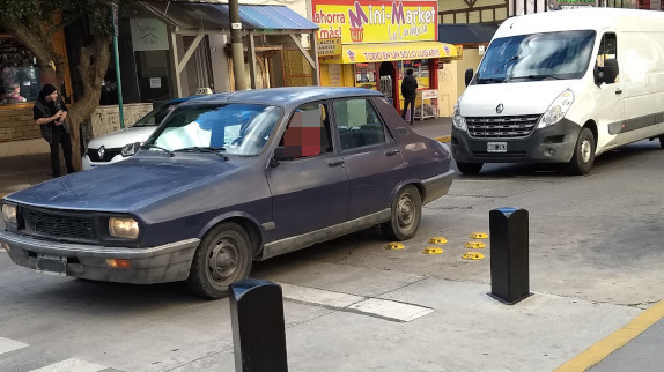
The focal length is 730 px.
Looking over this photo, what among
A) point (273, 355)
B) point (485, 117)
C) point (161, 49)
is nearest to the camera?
point (273, 355)

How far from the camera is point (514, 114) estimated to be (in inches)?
437

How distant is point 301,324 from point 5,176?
10773 mm

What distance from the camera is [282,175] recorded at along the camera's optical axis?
6185mm

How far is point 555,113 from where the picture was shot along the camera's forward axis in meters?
10.9

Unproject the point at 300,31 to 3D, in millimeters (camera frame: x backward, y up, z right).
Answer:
(-18973, 4052, -831)

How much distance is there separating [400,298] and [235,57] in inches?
403

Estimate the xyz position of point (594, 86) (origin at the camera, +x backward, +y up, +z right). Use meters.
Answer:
(-11.43, 1.59, 4.17)

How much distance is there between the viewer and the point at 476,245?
7.43 m

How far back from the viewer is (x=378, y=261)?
7001 millimetres

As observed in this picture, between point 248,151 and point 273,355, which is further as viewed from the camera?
point 248,151

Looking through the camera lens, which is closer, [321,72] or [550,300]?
[550,300]

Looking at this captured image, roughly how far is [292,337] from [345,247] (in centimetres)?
264

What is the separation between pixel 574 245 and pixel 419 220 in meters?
1.61

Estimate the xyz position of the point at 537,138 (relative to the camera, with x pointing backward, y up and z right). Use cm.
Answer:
(-1094, 73, 311)

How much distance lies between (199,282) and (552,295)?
2755 mm

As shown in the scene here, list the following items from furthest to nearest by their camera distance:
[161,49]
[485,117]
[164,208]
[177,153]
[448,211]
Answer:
1. [161,49]
2. [485,117]
3. [448,211]
4. [177,153]
5. [164,208]

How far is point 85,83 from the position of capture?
13.7 meters

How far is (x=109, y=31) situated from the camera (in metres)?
13.2

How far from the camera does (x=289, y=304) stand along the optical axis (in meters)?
5.77

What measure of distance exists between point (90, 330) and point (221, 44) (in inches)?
588

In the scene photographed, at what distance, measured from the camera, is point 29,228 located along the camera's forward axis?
5.72 m

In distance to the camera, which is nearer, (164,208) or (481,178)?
(164,208)
